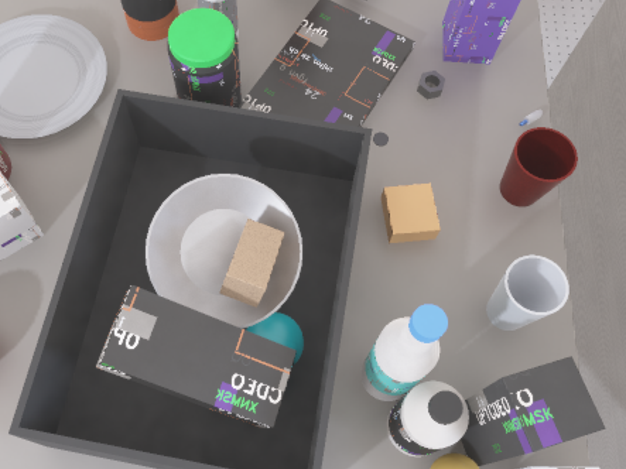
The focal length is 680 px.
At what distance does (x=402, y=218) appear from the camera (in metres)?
0.846

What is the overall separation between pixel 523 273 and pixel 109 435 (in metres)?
0.502

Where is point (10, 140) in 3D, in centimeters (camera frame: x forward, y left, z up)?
(89.0, 40.4, 12.6)

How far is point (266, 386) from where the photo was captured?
0.681 m

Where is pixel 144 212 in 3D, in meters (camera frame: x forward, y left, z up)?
(0.858, 0.214, 0.028)

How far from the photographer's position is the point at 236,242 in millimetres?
767

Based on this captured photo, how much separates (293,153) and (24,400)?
42.0 centimetres

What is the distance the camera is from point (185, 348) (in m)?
0.658

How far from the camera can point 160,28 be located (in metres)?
0.948

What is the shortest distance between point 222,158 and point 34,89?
284 mm

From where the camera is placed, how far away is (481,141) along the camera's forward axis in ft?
3.051

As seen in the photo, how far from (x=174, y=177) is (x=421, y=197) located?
0.316 m

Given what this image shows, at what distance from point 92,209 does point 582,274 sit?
0.962 metres

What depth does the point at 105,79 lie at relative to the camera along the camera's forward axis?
0.918 metres

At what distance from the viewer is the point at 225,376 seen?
0.667 metres

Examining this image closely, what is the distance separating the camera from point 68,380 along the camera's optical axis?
759 millimetres

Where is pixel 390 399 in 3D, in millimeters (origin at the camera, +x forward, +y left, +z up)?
(774, -87, -185)
